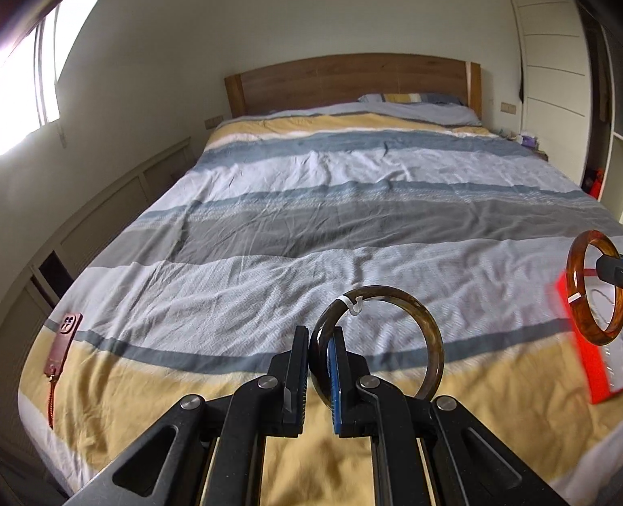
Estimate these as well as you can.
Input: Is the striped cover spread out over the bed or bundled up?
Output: It is spread out over the bed, with some wrinkles.
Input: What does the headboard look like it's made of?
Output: It looks like it's made of wood.
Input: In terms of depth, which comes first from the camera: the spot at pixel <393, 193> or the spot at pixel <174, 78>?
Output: The spot at pixel <393, 193>
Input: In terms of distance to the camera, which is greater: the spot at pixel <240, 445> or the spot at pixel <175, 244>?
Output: The spot at pixel <175, 244>
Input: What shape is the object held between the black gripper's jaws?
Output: It is a round ring with an open middle.
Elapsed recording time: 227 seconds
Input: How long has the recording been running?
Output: 227 seconds
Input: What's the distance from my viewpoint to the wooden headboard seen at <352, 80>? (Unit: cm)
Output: About 137.3 cm
